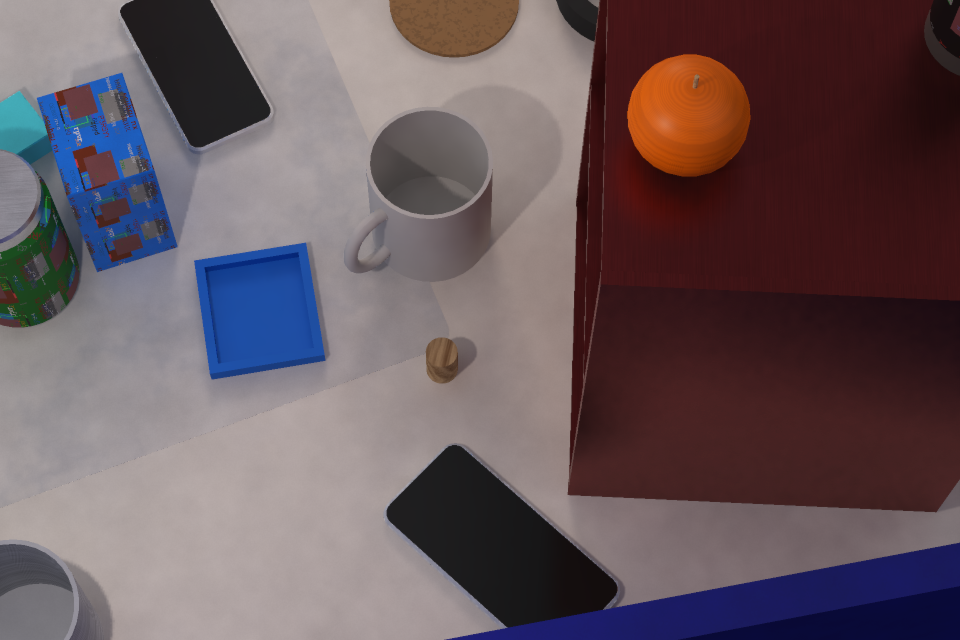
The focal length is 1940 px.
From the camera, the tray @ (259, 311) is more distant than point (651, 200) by 0.35 m.
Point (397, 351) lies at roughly 1.39 m from the camera.
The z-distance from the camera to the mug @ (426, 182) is 1.44 m.
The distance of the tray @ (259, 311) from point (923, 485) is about 0.48 m.
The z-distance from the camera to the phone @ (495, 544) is 1.32 m.
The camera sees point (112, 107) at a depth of 1.33 m.
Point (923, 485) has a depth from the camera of 1.29 m.
